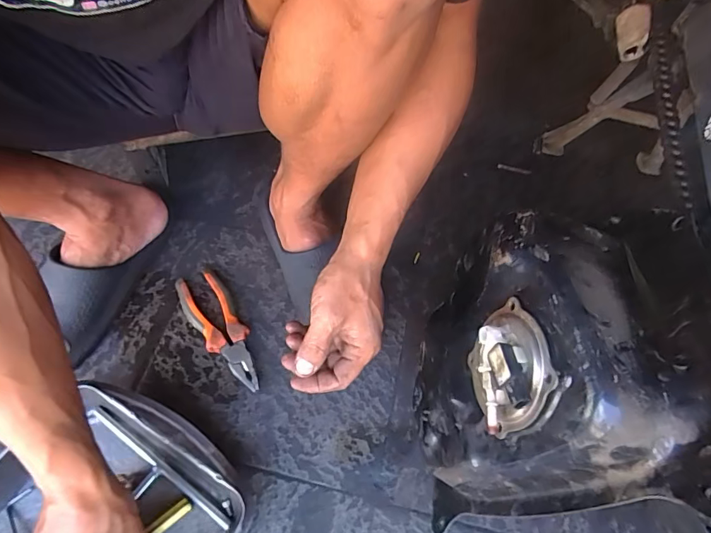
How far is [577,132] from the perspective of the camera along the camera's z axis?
0.704 metres

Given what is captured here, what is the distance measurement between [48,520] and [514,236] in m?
0.441

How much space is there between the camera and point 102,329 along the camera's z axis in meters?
0.532

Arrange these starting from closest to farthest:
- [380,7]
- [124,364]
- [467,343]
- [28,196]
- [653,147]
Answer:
[380,7] → [467,343] → [28,196] → [124,364] → [653,147]

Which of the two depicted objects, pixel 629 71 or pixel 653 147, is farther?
pixel 653 147

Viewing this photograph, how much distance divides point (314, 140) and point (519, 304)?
0.738 feet

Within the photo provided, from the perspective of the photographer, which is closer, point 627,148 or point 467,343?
point 467,343

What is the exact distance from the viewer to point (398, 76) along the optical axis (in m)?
0.316

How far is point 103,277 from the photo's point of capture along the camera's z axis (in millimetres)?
519

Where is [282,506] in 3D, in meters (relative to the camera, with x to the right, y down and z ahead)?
(-0.077, 0.254, 0.461)

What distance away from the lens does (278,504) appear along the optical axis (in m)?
0.462

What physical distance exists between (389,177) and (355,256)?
8.0 centimetres

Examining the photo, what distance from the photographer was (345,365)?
0.388 m

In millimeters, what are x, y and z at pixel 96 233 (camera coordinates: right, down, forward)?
(-296, -37, 499)

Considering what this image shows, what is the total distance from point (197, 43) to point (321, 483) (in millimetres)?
460

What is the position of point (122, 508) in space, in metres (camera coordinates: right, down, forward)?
(-0.196, 0.203, 0.366)

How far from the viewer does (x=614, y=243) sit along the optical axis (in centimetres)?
36.1

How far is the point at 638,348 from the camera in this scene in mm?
280

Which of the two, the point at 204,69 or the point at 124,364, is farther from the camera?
the point at 124,364

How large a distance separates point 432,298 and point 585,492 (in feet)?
1.071

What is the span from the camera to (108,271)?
1.720 ft

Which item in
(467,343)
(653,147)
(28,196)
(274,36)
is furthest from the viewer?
(653,147)

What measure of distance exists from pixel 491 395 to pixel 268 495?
0.947 feet
